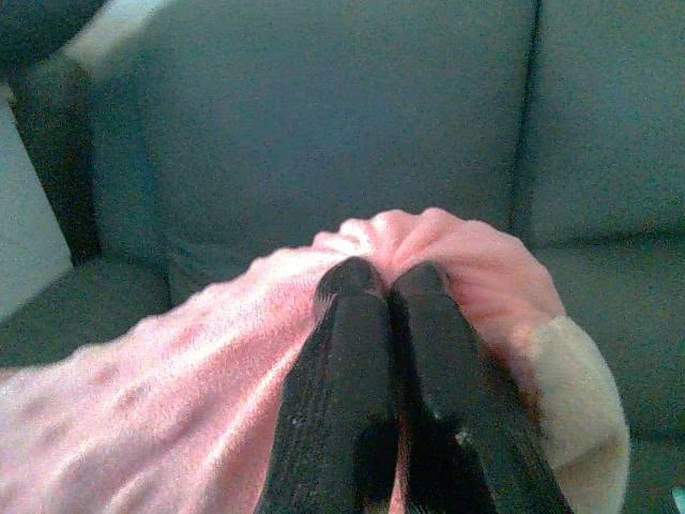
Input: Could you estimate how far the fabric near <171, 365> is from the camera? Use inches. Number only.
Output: 4.3
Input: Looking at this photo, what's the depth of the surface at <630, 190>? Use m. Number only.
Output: 0.481
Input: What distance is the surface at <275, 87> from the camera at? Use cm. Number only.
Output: 48.6
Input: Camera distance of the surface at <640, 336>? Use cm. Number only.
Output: 49.2
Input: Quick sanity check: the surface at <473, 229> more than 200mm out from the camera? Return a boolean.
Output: false
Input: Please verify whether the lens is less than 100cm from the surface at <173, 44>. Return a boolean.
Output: true
